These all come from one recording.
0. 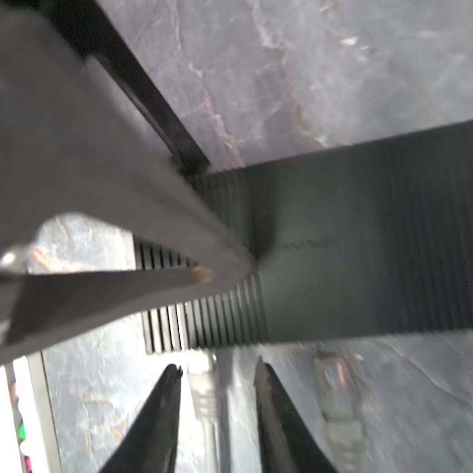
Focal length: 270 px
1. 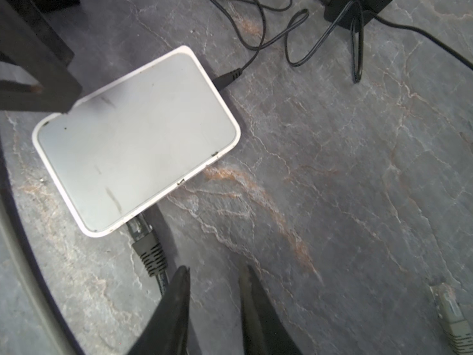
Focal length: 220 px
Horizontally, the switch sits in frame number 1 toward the left.
